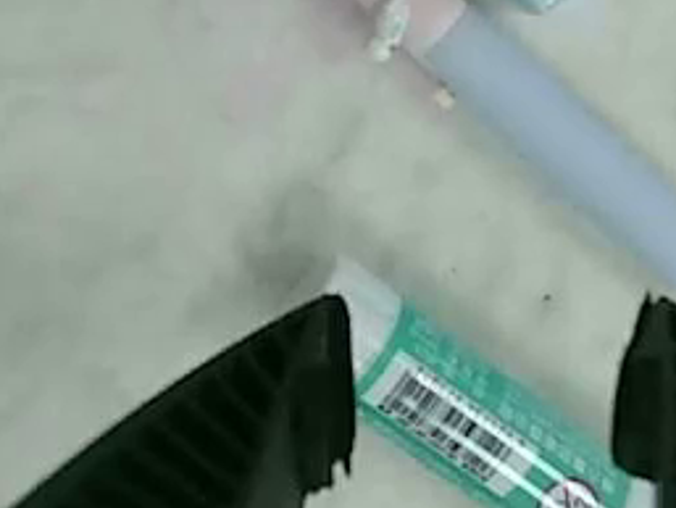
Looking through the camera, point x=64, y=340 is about 19.1 centimetres away.
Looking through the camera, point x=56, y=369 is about 19.2 centimetres away.
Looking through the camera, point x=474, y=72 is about 18.3 centimetres away.
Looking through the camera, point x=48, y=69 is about 18.1 centimetres away.
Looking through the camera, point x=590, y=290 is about 19.3 centimetres away.
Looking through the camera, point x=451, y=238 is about 19.0 centimetres away.
